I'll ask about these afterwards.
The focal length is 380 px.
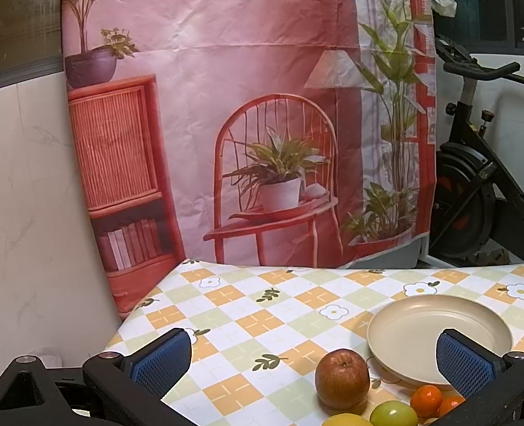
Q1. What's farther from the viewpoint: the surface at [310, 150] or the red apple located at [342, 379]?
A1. the surface at [310, 150]

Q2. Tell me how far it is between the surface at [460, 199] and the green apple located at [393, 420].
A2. 133.1 cm

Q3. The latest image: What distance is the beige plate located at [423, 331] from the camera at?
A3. 47.0 cm

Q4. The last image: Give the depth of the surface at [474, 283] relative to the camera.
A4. 57.9 cm

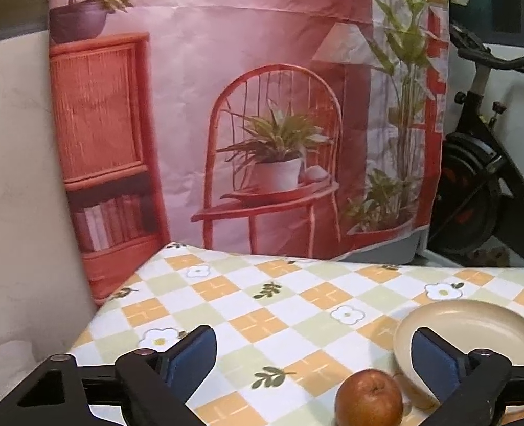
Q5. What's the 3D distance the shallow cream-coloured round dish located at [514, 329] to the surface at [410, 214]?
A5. 100.4 cm

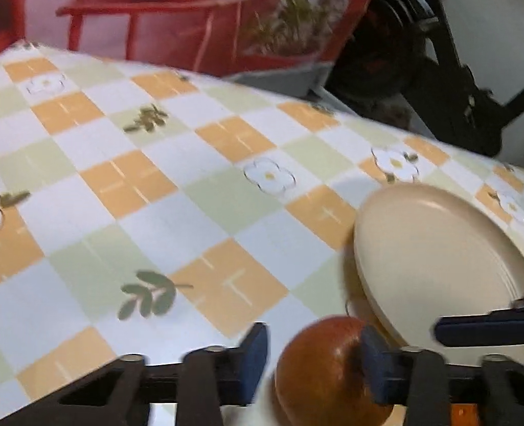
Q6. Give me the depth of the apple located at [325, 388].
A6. 14.6 cm

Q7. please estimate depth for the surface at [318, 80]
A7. 131.5 cm

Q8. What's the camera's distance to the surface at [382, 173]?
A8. 36.9 cm

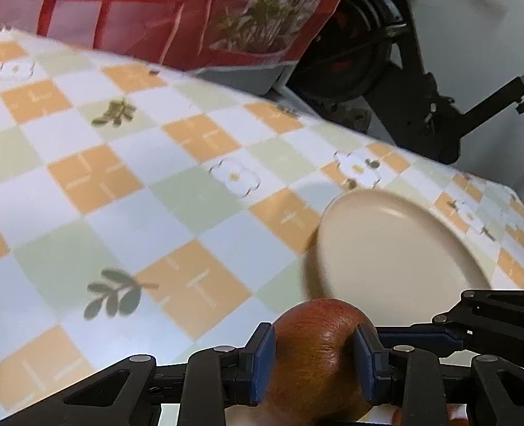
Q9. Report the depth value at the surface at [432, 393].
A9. 7.2 cm

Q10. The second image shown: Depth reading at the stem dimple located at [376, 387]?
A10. 28.2 cm

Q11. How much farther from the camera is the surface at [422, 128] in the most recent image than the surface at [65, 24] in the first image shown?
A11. 45.7 cm

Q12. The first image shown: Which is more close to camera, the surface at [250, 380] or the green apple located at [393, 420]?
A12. the green apple located at [393, 420]

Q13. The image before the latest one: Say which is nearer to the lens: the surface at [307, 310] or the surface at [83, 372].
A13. the surface at [83, 372]

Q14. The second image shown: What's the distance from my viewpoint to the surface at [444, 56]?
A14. 118.7 cm

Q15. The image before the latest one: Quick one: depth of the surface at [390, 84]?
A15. 126.4 cm

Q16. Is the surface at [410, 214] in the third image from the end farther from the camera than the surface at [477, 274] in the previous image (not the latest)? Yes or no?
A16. yes

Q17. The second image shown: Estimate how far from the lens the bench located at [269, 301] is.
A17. 51.1 cm

